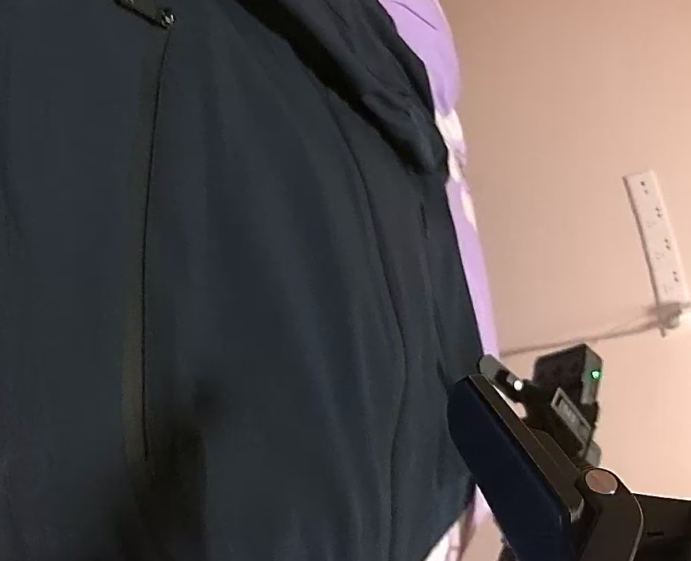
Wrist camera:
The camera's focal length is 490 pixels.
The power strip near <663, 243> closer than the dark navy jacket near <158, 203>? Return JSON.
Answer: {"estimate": false}
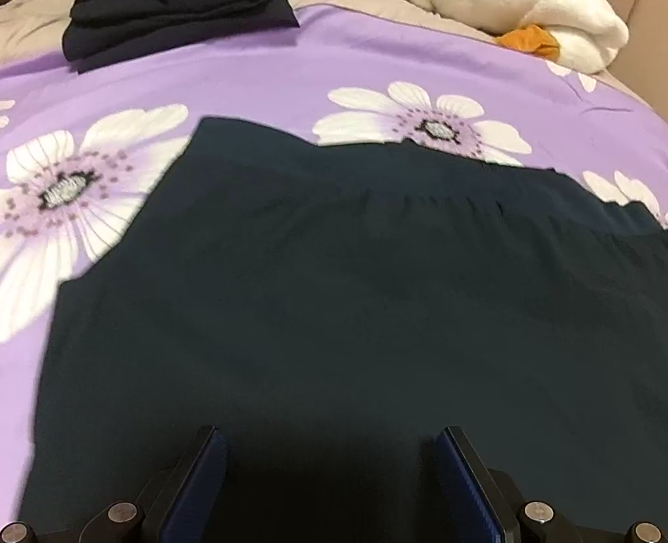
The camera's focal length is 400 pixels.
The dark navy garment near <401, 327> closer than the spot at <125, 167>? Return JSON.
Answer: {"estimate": true}
